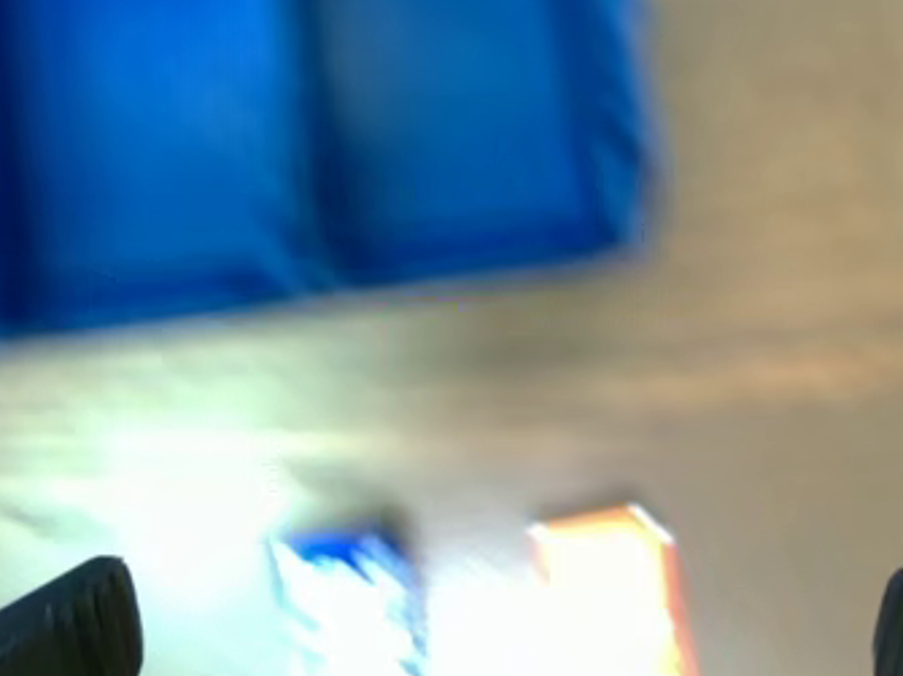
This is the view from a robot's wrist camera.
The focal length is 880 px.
<question>how much to move the arm left or right and up or down so it lines up with the blue pack @ (362, 636)
A: 0.046 m to the right and 0.137 m down
B: 0.046 m to the left and 0.137 m down
C: 0.046 m to the right and 0.137 m up
D: 0.046 m to the left and 0.137 m up</question>
<answer>B: 0.046 m to the left and 0.137 m down</answer>
<question>how far do the fingers have to go forward to get to the orange box @ (618, 604)
A: 0.293 m
B: 0.036 m
C: 0.146 m
D: 0.073 m</question>
<answer>C: 0.146 m</answer>
<question>By how much, and which way, is the orange box @ (618, 604) off to the side of the gripper?
A: 0.034 m to the right
B: 0.034 m to the left</question>
<answer>A: 0.034 m to the right</answer>
<question>How far ahead of the fingertips, in the direction they point, is the blue pack @ (362, 636)?
A: 0.017 m
B: 0.033 m
C: 0.062 m
D: 0.118 m</question>
<answer>D: 0.118 m</answer>
